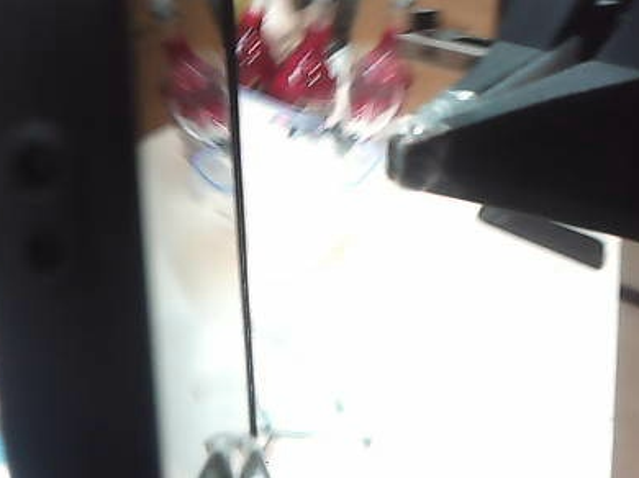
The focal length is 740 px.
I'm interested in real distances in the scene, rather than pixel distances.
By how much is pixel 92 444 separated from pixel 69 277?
16 millimetres

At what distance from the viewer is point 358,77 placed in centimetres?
98.5

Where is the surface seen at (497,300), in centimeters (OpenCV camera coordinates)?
(19.9, 6.8, 85.7)

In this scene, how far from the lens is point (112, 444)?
71mm

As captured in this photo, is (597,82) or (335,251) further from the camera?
(335,251)

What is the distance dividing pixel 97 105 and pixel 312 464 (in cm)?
55.7

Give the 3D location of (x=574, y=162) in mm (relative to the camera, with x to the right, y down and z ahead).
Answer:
(58, -17, 172)

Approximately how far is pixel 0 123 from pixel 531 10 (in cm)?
17.7

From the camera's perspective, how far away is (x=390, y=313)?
0.783 meters

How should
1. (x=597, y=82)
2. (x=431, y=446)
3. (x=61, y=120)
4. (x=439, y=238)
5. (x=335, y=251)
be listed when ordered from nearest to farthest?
(x=61, y=120)
(x=597, y=82)
(x=431, y=446)
(x=335, y=251)
(x=439, y=238)

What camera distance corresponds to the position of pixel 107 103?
0.064m

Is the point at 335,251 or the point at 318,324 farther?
the point at 335,251

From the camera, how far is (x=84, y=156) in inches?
2.54

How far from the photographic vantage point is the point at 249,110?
0.839 metres

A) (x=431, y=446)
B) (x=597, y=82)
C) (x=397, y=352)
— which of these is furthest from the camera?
(x=397, y=352)

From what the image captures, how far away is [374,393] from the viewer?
675 millimetres

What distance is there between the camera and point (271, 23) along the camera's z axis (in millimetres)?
958

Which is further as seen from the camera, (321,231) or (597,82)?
(321,231)

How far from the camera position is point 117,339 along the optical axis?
0.227 feet

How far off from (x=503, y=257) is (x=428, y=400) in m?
0.319

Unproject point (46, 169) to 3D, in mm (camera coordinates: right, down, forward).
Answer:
(-24, -6, 64)

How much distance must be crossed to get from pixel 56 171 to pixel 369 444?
0.586 metres
